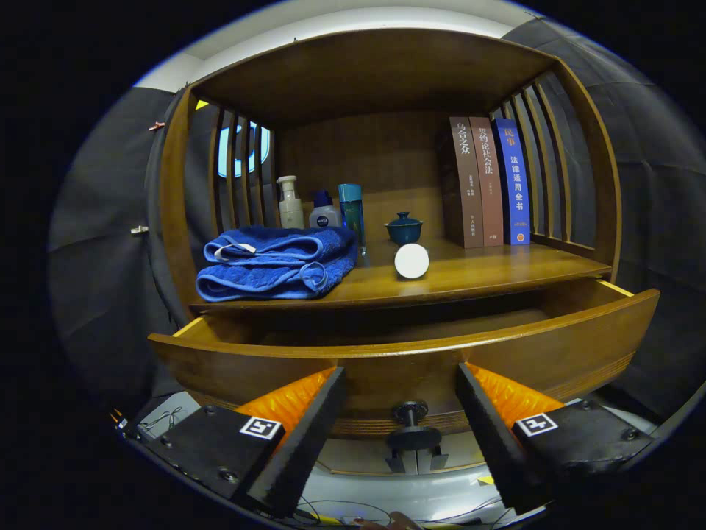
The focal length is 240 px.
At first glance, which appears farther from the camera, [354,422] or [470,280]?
[470,280]

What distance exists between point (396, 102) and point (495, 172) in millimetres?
290

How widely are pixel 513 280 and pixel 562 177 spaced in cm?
22.2

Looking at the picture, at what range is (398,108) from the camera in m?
0.442

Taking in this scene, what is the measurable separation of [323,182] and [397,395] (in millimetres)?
521

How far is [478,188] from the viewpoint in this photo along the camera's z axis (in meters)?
0.335

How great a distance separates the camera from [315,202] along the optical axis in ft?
1.454

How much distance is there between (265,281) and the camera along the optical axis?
0.242m

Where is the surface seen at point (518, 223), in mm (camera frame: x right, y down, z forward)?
(275, -86, 334)

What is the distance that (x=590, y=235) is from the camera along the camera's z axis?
20.13 inches

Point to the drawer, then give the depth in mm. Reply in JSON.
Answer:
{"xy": [401, 361], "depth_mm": 133}

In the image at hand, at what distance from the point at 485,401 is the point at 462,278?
0.572 ft

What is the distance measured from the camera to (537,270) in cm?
21.4

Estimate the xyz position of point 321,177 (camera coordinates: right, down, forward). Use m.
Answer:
(-0.081, -0.236, 0.532)

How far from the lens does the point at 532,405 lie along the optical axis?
0.210 ft

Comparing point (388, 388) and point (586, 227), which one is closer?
point (388, 388)

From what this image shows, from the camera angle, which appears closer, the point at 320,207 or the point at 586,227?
the point at 320,207

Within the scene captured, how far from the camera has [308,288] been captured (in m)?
0.241
